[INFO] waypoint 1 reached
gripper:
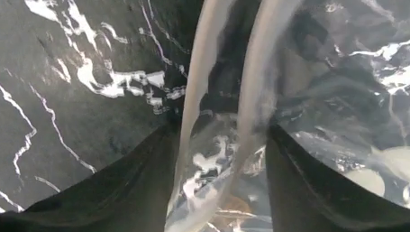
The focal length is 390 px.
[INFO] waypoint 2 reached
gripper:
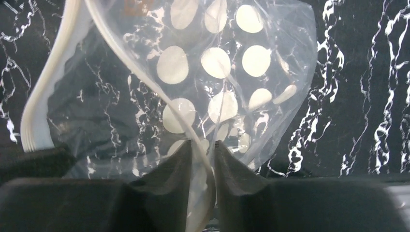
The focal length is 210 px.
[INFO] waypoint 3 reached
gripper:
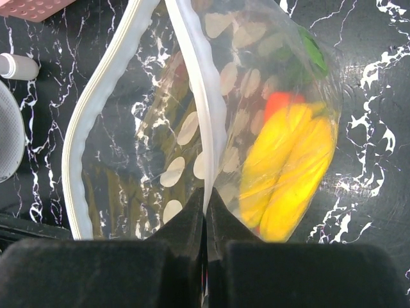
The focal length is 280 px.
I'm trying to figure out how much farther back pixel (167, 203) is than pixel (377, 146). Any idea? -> 8.6 cm
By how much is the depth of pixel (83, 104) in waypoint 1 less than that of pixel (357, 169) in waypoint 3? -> 16.9 cm
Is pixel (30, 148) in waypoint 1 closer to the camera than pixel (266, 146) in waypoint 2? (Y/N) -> Y
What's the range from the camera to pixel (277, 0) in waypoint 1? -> 11.3 cm
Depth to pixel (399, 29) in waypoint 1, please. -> 11.6 cm
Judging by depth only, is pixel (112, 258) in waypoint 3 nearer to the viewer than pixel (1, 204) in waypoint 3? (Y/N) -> Y
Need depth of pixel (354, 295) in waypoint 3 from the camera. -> 3.0 cm
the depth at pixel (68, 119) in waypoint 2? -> 28.6 cm
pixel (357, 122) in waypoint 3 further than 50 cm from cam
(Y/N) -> N
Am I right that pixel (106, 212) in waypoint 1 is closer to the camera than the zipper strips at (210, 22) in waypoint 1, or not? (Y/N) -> Y
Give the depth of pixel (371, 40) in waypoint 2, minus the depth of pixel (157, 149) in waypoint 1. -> 20.2 cm
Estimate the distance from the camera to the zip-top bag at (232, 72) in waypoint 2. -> 29.9 cm
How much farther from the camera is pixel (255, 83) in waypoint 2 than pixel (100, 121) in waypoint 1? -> 15.0 cm
